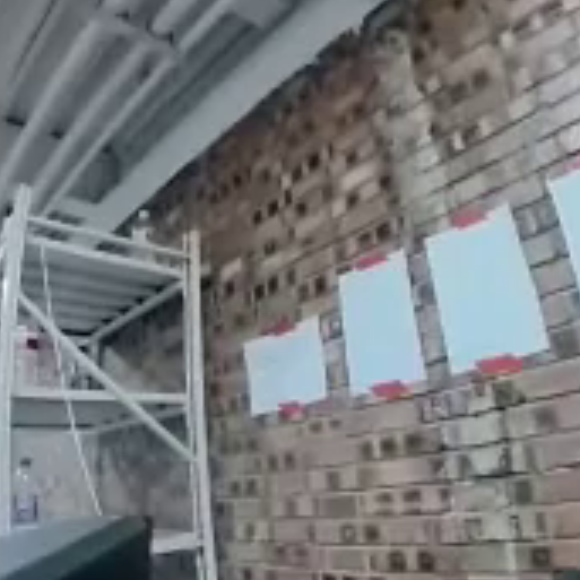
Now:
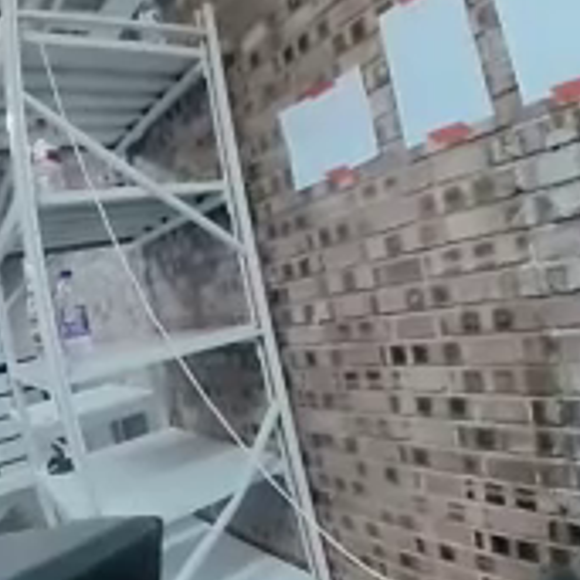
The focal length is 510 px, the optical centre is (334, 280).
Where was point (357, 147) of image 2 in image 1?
[309, 388]
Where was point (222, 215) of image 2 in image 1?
[179, 426]
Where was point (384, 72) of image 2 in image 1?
[338, 326]
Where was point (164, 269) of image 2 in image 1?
[116, 462]
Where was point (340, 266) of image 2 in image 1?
[284, 492]
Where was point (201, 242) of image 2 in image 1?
[156, 445]
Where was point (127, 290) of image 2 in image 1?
[75, 473]
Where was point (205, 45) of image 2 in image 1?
[187, 268]
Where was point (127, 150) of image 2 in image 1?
[100, 341]
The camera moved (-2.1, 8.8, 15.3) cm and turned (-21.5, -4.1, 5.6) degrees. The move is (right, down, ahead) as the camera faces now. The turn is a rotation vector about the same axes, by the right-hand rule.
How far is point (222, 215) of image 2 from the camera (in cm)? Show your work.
Same point in image 1: (179, 426)
Lens distortion: too large to triangulate
Depth ≈ 157.4 cm
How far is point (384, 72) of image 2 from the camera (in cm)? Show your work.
Same point in image 1: (338, 326)
Lens distortion: too large to triangulate
Depth ≈ 103.9 cm
